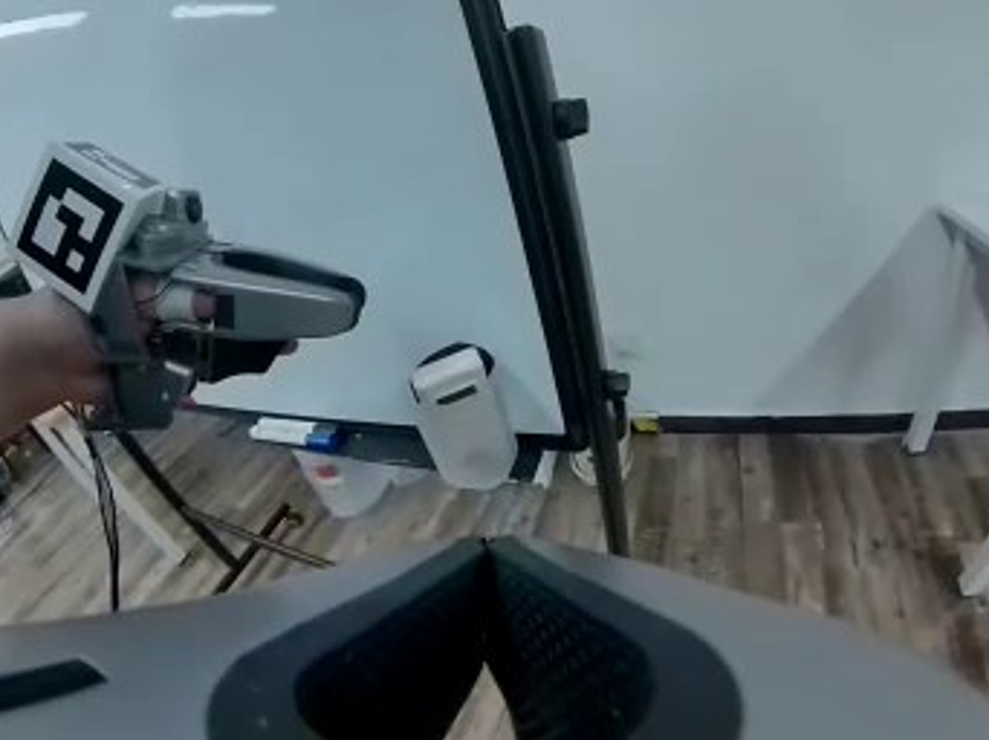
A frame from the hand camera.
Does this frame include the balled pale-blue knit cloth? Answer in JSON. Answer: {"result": false}
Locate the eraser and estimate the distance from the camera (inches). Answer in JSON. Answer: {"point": [452, 374], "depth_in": 13}
